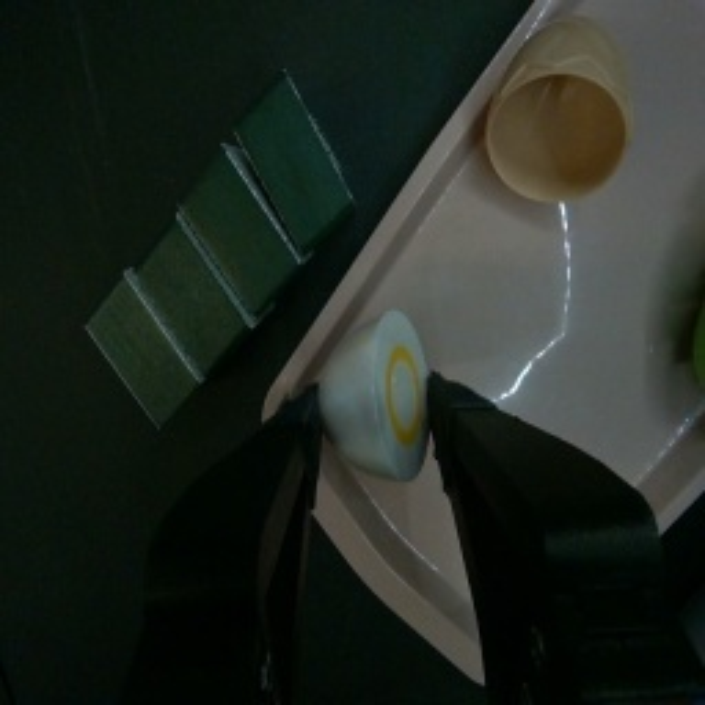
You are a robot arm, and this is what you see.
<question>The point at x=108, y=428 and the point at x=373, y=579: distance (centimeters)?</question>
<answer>13.2</answer>
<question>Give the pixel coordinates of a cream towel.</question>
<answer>not in the image</answer>
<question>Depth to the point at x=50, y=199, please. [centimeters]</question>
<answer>18.3</answer>
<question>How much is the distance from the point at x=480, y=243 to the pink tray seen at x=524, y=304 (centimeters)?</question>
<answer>2.7</answer>
